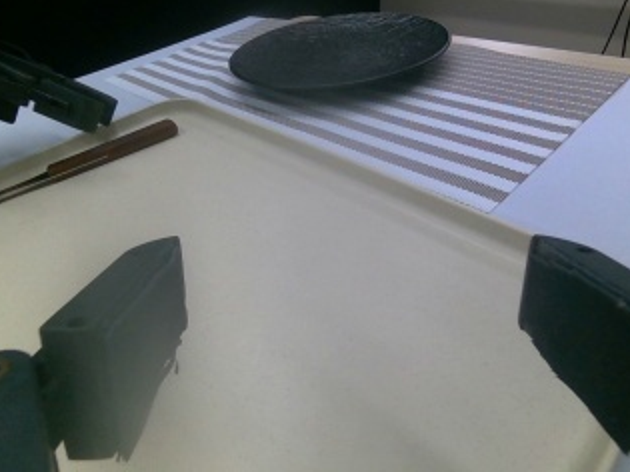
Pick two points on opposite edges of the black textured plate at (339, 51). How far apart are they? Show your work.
Actual size: about 20.1 cm
Opposite edges: (230, 65), (448, 37)
Size in pixels = sqrt((448 - 230)^2 + (65 - 37)^2) = 220 px
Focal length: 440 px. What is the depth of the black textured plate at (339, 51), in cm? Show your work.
Distance = focal length * actual size / size in pixels = 440 * 20.1 / 220 = 40.2 cm
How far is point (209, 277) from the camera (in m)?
0.215
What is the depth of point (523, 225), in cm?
21.9
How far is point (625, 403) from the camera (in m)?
0.069
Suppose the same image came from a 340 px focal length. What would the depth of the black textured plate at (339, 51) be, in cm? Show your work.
Distance = focal length * actual size / size in pixels = 340 * 20.1 / 220 = 31.1 cm
